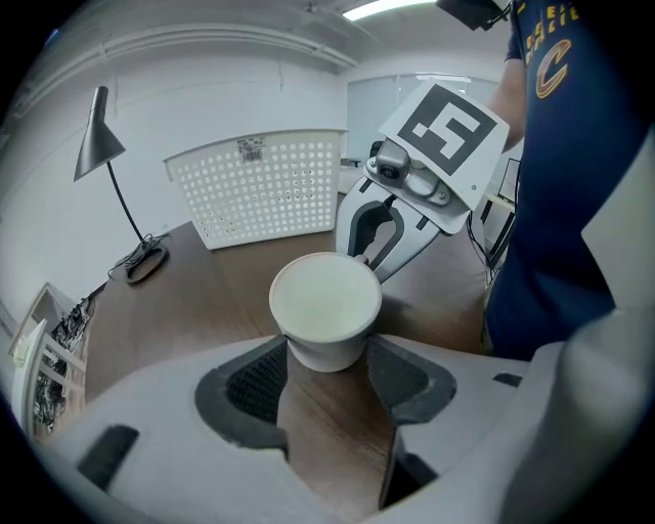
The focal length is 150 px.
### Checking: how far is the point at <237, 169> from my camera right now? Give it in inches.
8.7 in

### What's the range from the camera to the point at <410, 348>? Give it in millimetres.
65 mm

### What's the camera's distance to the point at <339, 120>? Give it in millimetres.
2465 mm

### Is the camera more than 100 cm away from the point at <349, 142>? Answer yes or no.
yes

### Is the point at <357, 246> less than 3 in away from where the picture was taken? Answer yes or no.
no

